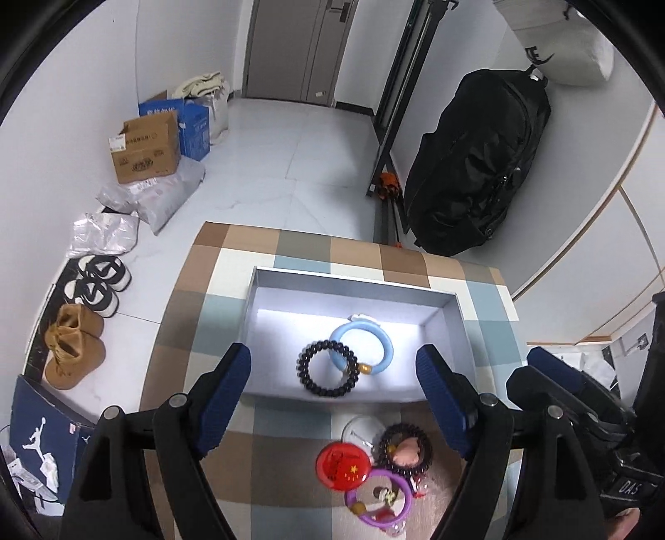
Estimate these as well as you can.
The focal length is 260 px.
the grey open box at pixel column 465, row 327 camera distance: 19.9 cm
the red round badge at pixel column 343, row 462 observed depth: 16.3 cm
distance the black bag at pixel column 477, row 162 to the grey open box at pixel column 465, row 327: 33.7 cm
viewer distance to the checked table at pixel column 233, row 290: 24.4 cm
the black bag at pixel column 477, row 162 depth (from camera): 36.6 cm
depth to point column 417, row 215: 55.2 cm
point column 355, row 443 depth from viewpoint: 18.1 cm
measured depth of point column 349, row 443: 17.6 cm
